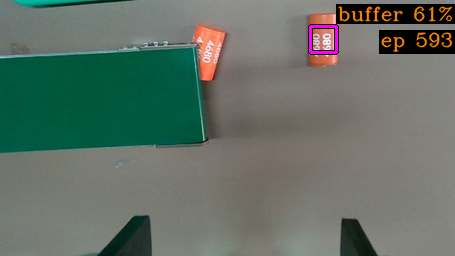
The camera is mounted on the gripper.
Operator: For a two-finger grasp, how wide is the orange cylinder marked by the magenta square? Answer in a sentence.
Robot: Width-wise, the orange cylinder marked by the magenta square comes in at 4.5 cm.
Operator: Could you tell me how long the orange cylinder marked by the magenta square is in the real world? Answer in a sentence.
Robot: The maximum extent of the orange cylinder marked by the magenta square is roughly 7.8 cm.
